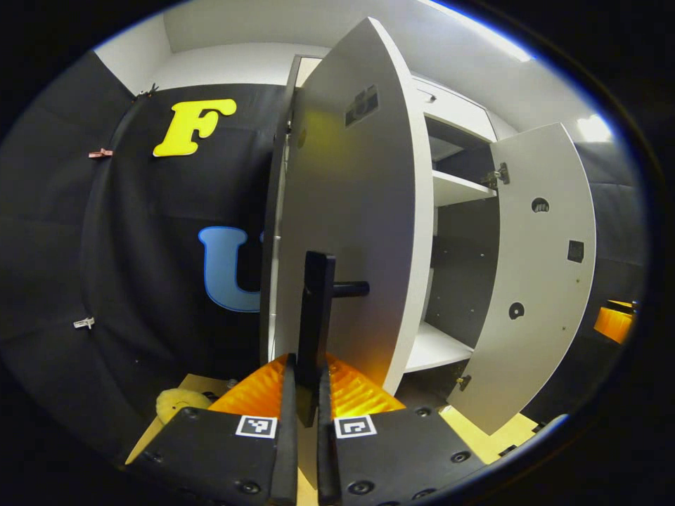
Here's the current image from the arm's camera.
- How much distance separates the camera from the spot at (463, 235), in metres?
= 0.587
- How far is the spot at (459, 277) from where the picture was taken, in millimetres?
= 592
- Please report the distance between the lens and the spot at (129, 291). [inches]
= 20.1
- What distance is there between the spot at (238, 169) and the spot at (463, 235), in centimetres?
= 72.9
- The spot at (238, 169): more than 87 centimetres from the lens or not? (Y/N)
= N
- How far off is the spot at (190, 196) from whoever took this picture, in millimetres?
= 583
